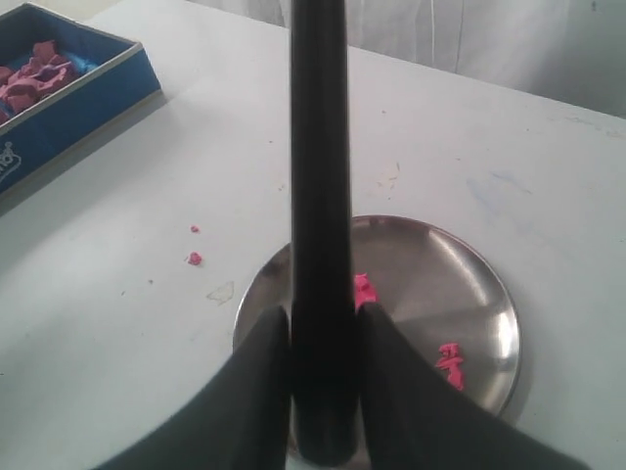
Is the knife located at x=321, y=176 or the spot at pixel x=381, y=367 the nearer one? The spot at pixel x=381, y=367
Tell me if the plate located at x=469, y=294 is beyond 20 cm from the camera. Yes
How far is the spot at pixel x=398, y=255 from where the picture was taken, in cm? Around 51.8 cm
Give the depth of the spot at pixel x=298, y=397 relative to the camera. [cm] Around 10.5 cm
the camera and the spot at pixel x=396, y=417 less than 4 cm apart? No
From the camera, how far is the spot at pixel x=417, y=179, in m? Around 0.616 m
